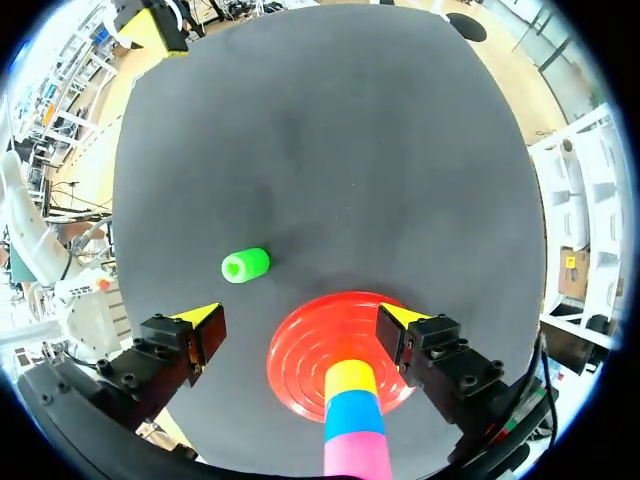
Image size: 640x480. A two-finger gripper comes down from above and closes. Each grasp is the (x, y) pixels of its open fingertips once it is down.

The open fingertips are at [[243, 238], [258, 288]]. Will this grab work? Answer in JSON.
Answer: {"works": true}

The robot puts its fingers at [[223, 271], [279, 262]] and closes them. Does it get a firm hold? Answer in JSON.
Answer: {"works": true}

